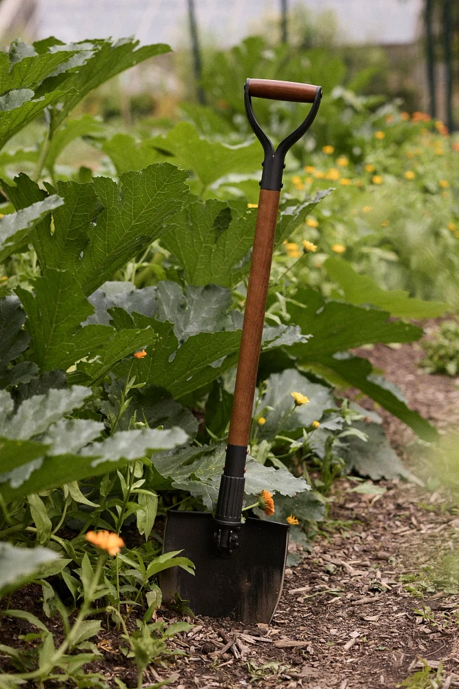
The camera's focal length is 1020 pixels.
Input: Say whether the green leaf located at 342,326 sits closer to the lens than the metal shovel blade located at 227,574 does. (Y/N)
Output: N.
Input: Where along the depth axis is the wooden shovel handle located at 253,317, counting from the camera, in meters?
Output: About 1.74 metres.
Input: Compute the depth of the large squash leaf located at 103,220 in camera coordinates. Answer in meters.
Output: About 1.81 metres.
Input: Give me the range from the camera to the shovel located at 227,538. Answer in meters.
Output: About 1.75 metres.
Input: how far between the shovel located at 227,538 and the d-shaped handle grip located at 282,90
Answer in meters.
Output: About 0.78 metres.
Input: please estimate depth for the d-shaped handle grip located at 282,90
Answer in meters.
Output: About 1.75 metres.
Input: distance from camera to point 180,528, in meters?
Output: About 1.80 metres.
Input: Okay, point 79,323 versus point 222,236: which one's closer to the camera?
Output: Point 79,323.
